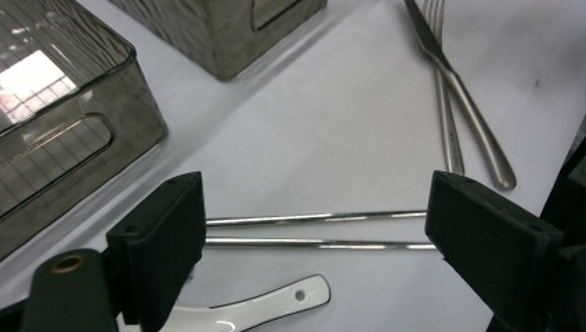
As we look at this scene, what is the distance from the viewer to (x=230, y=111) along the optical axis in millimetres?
239

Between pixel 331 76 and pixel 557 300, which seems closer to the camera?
pixel 557 300

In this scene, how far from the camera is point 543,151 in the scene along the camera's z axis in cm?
24.6

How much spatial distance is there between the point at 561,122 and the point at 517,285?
0.278 meters

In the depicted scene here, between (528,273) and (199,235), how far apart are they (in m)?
0.084

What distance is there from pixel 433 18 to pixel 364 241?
25.4 centimetres

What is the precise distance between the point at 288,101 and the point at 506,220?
19.8cm

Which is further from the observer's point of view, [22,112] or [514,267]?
[22,112]

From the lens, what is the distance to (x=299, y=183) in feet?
0.705

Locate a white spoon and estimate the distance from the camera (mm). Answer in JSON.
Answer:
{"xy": [263, 307], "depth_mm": 176}

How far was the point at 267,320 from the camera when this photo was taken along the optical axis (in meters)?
0.173

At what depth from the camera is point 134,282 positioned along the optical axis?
6.3cm

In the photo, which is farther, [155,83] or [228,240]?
[155,83]

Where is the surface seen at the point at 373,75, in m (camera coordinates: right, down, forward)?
(0.073, -0.082, 0.269)

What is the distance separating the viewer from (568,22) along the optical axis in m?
0.326

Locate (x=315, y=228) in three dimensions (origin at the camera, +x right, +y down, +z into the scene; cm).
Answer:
(1.5, 4.2, 20.1)

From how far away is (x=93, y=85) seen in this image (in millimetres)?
148

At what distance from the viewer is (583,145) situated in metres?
0.250

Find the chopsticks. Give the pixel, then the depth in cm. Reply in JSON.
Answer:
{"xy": [318, 242], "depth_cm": 19.6}
